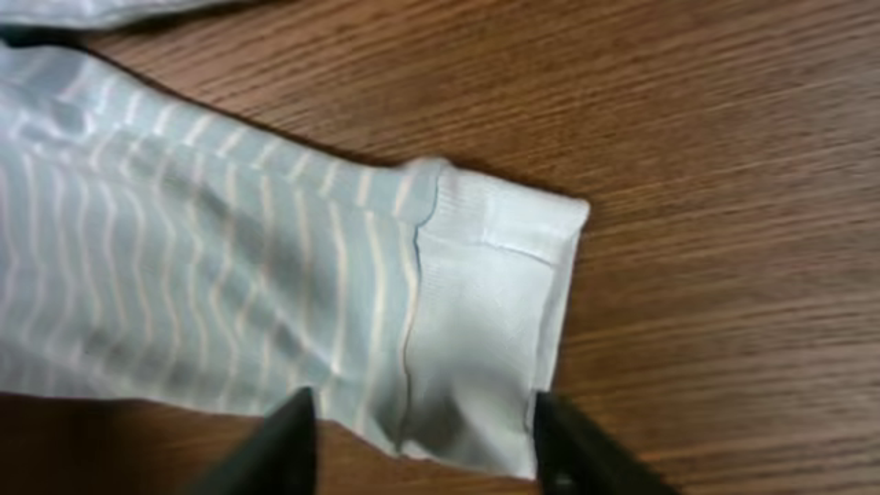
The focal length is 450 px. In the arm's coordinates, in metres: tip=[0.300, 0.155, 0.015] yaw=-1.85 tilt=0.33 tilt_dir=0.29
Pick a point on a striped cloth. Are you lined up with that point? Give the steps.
Striped cloth: pixel (237, 268)
Where the gripper would land: (453, 360)
Error right in the image ≈ -0.064 m
Error up in the image ≈ 0.022 m
Image right, in the arm's axes = (cos(yaw), sin(yaw)) = (cos(-1.85), sin(-1.85)) = (-0.276, -0.961)
Image up, in the arm's axes = (-sin(yaw), cos(yaw)) = (0.961, -0.276)
Move = error right * image right + error up * image up = -0.064 * (-0.276, -0.961) + 0.022 * (0.961, -0.276) = (0.039, 0.055) m
New position = tip + move = (0.300, 0.155) + (0.039, 0.055) = (0.339, 0.210) m
Length of the move = sqrt(0.039^2 + 0.055^2) = 0.067 m
Lined up (within 0.02 m)? 0.067 >= 0.02, so no
